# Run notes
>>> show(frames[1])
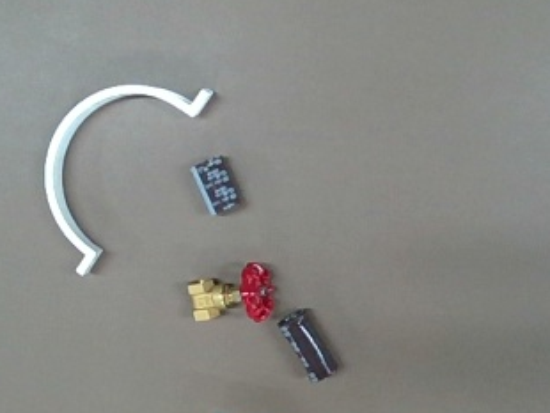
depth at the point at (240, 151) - 621 mm
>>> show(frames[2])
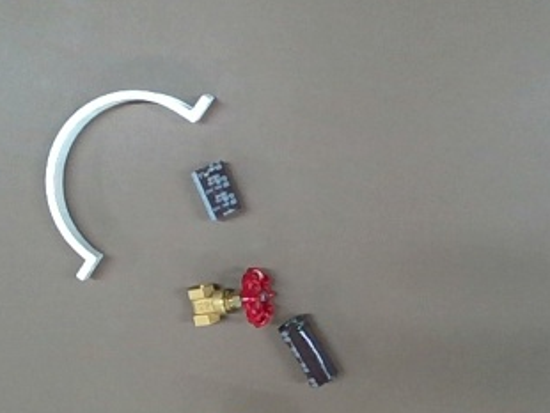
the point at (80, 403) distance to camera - 643 mm
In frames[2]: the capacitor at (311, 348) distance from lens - 606 mm
